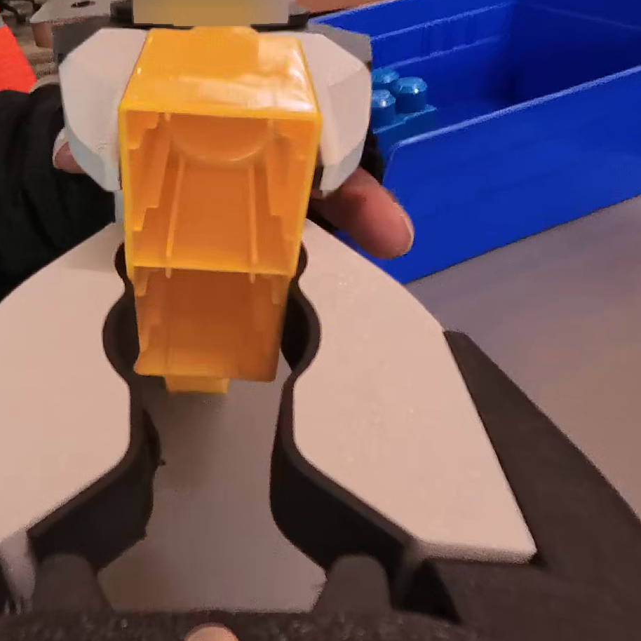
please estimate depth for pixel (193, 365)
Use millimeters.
~115 mm
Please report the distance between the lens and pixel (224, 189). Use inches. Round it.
~4 in
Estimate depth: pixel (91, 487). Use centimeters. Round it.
~7 cm
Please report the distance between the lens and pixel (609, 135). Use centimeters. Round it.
~34 cm
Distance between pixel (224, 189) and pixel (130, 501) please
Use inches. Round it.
~2 in
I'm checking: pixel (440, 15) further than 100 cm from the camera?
No
